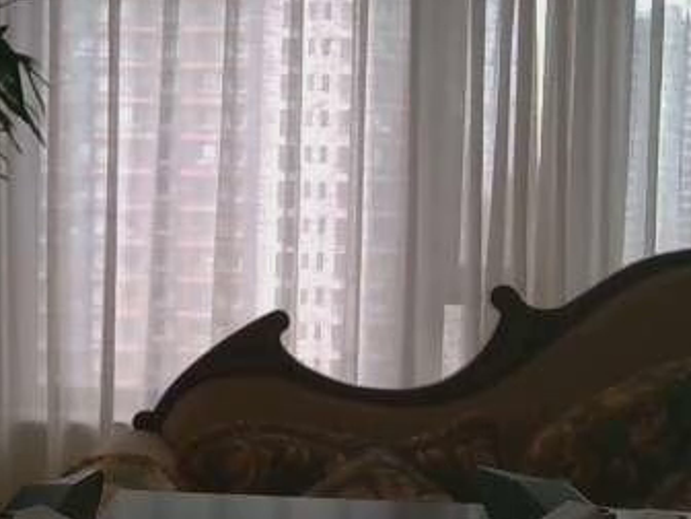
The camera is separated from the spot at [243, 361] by 193 centimeters.
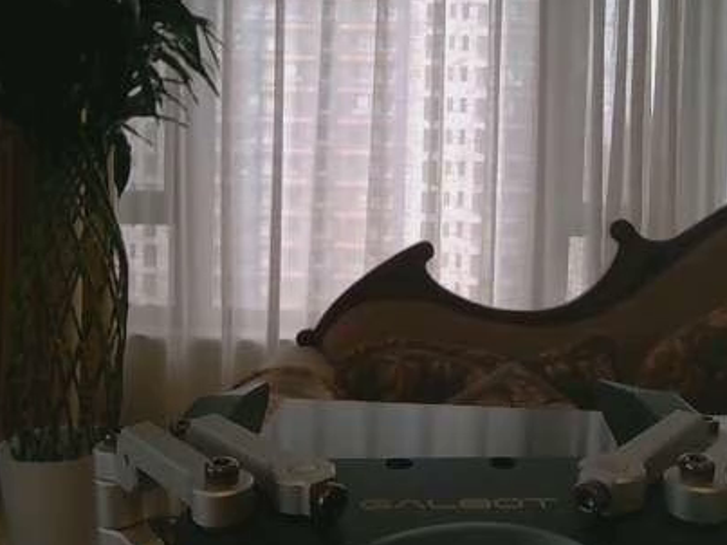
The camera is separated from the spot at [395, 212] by 252 centimeters.
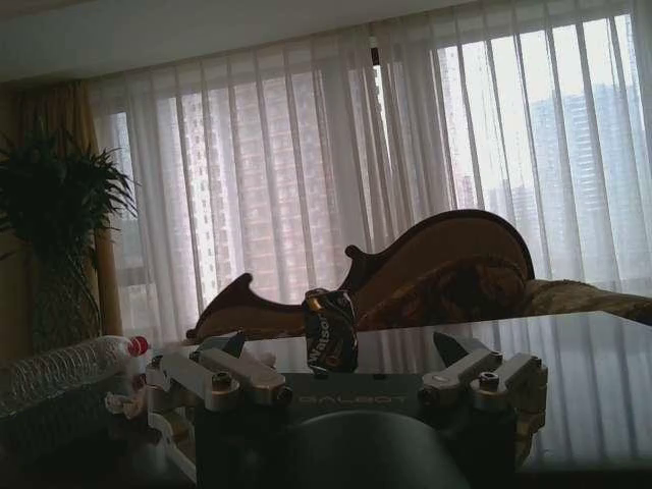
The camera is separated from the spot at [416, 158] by 246 centimeters.
